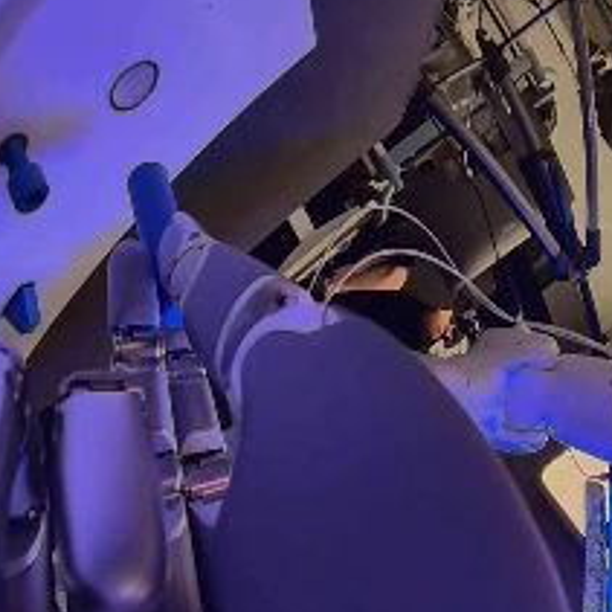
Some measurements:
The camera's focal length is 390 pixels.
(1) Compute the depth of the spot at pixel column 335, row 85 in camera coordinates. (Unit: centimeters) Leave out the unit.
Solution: 32.1
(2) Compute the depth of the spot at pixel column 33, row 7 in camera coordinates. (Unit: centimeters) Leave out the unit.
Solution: 8.3
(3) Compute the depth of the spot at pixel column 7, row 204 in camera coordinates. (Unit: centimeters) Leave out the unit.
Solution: 13.1
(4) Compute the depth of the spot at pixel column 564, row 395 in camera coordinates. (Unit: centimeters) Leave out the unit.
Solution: 37.8
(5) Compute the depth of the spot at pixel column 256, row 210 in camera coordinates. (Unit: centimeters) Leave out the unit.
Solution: 48.6
